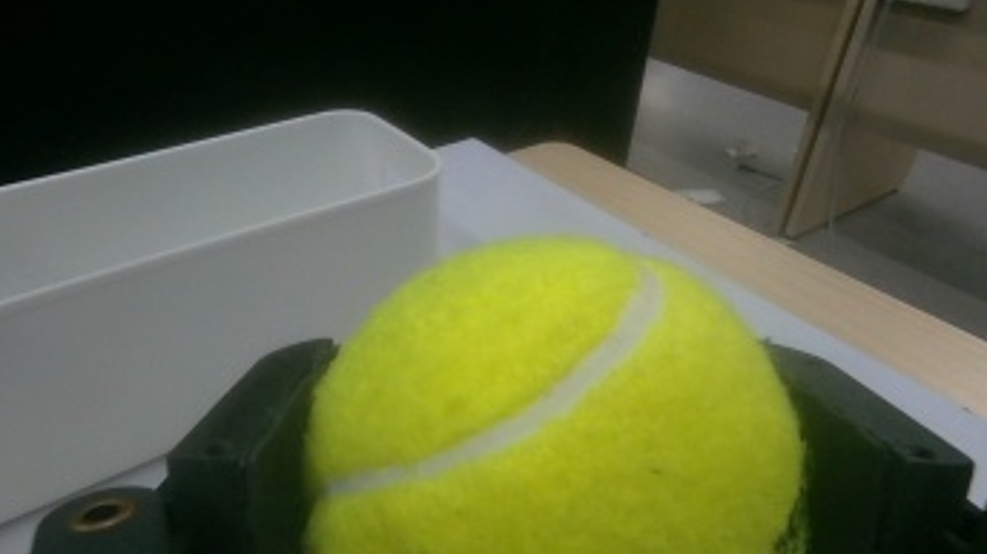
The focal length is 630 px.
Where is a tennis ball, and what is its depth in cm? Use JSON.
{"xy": [555, 535], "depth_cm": 6.2}
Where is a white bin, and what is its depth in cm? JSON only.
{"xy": [87, 291], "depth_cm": 20.9}
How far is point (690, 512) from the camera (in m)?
0.065
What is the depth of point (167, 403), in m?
0.253
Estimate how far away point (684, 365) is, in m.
0.069
